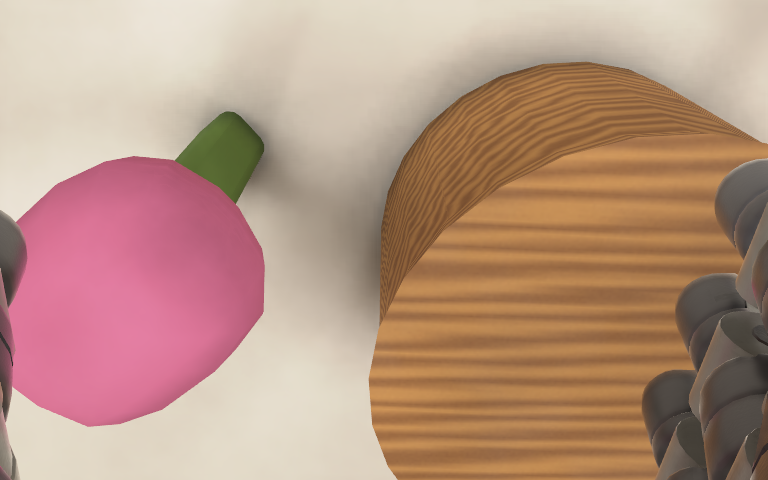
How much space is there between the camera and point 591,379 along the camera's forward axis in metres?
0.323

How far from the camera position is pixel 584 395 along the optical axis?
0.327 meters

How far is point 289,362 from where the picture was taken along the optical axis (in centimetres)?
54.0

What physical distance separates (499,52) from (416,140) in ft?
0.265

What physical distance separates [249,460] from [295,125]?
320 mm

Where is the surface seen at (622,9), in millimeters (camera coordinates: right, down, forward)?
(154, -149, 416)

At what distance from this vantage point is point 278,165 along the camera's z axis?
1.520ft

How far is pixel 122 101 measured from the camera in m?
0.443

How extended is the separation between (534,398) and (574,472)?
58mm

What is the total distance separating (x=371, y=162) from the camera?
0.462 meters

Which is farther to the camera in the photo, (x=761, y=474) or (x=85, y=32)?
(x=85, y=32)

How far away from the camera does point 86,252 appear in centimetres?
22.5

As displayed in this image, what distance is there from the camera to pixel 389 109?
1.460 feet

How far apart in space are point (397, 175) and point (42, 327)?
0.890 feet

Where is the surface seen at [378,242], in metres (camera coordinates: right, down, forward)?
(-0.004, 0.002, 0.490)

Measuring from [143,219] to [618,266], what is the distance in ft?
0.670

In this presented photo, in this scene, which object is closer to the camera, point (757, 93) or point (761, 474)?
point (761, 474)

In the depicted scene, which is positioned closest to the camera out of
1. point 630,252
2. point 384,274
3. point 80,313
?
point 80,313

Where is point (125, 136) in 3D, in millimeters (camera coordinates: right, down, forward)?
(-182, -73, 454)

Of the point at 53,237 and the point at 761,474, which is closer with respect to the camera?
the point at 761,474

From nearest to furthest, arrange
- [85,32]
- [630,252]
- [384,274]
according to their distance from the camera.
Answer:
[630,252] → [384,274] → [85,32]

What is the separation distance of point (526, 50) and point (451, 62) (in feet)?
0.164

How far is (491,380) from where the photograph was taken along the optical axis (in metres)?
0.323
